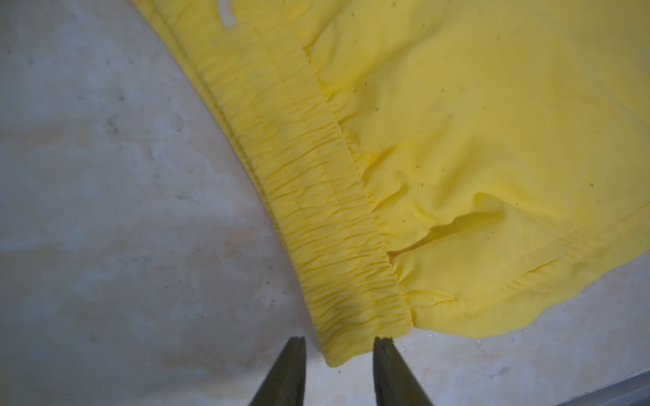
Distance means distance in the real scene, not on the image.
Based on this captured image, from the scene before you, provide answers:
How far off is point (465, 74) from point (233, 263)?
0.151m

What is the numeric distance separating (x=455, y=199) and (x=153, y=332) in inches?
6.37

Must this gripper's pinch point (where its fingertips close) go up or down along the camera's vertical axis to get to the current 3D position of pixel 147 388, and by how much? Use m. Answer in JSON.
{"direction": "down", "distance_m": 0.031}

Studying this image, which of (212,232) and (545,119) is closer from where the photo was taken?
(212,232)

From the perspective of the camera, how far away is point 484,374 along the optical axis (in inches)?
5.73

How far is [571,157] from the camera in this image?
135 millimetres

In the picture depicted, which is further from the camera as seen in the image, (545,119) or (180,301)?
(545,119)

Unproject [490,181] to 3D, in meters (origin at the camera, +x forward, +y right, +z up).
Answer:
(0.120, 0.086, 0.013)

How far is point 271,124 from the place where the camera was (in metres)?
0.104

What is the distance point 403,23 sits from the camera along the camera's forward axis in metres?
0.111

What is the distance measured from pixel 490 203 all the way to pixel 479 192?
0.033ft

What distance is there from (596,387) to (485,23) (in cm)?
24.4

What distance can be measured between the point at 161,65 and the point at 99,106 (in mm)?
32

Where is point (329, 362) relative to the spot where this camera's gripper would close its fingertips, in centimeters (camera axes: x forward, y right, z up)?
(1.3, 0.0, -1.9)

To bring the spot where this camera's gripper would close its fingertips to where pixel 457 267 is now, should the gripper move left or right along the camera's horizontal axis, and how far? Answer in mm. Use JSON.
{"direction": "right", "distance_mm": 67}

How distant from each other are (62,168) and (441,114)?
17.8cm

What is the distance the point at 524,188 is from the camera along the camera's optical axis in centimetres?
12.4

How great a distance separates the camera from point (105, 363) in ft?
0.346

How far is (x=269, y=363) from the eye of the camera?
4.72 inches

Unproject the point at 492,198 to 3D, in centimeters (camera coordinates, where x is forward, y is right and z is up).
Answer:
(12.4, 8.9, 0.5)

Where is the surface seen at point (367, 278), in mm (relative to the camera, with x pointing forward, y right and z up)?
(109, 18, -32)

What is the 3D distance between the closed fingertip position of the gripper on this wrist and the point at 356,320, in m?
0.018

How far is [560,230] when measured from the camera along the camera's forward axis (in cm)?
13.7

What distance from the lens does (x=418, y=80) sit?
0.112 metres
